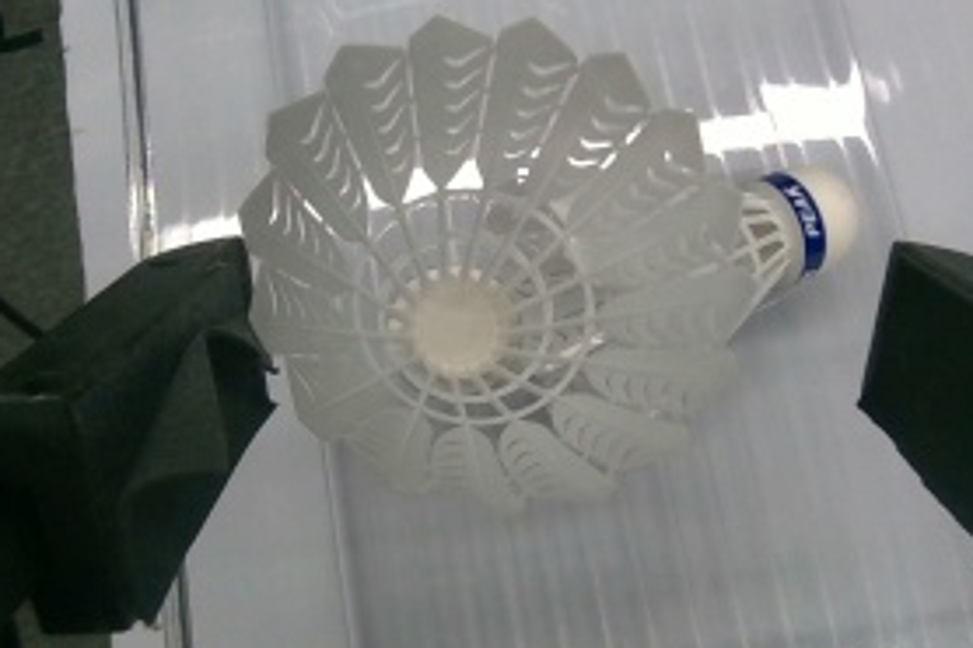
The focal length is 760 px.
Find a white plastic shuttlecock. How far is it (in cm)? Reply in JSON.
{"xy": [481, 376], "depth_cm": 10.8}
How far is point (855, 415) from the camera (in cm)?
18.5
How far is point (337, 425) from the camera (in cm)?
11.0
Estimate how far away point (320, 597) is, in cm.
18.2
